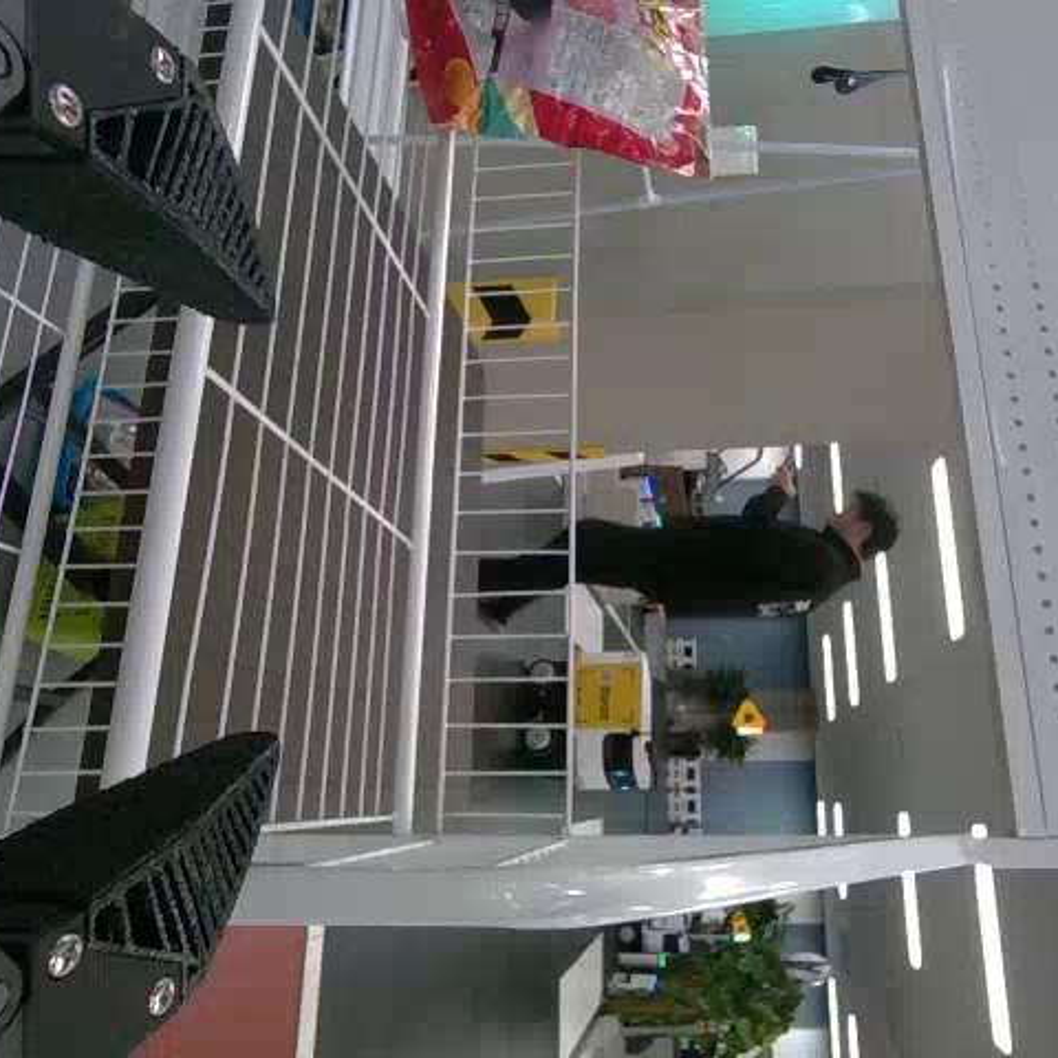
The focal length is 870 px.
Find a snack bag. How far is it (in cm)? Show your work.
Pixel: (607, 76)
Edges: (422, 88), (706, 88)
Size in pixels = 706 - 422 = 284 px
Actual size ≈ 20.3 cm
Depth = focal length · actual size / size in pixels = 870 · 20.3 / 284 = 62.2 cm
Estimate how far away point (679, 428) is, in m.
2.331
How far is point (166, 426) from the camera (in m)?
0.303
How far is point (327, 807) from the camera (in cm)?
42.2
